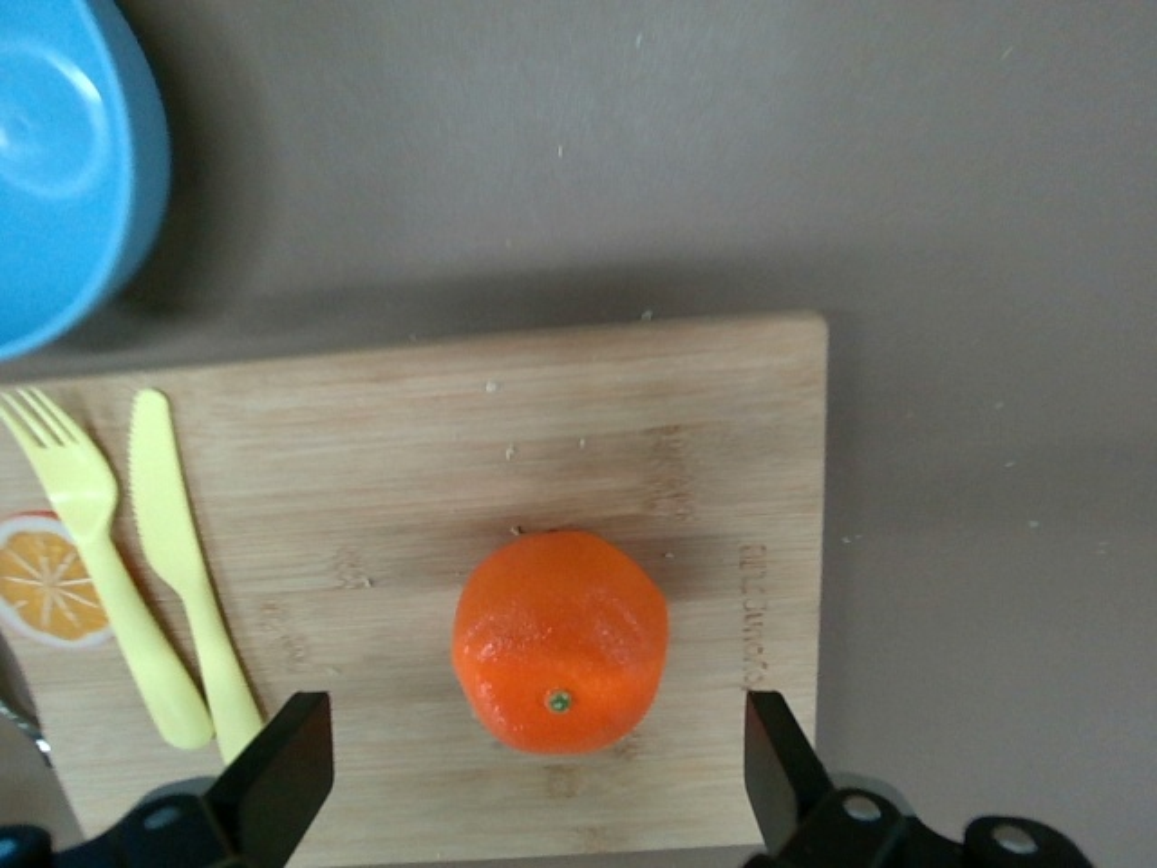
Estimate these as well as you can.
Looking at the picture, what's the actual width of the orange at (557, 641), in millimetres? Around 71 mm, I'd say.
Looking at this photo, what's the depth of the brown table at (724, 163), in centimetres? It's 22.9 cm away.
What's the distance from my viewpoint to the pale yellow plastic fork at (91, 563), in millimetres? Depth: 257 mm.
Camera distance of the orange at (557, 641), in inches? Somewhere near 8.5 in.
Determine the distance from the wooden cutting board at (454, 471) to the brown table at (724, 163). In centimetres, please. It's about 13.9 cm.
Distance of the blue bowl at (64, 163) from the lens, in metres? The blue bowl at (64, 163) sits about 0.215 m away.
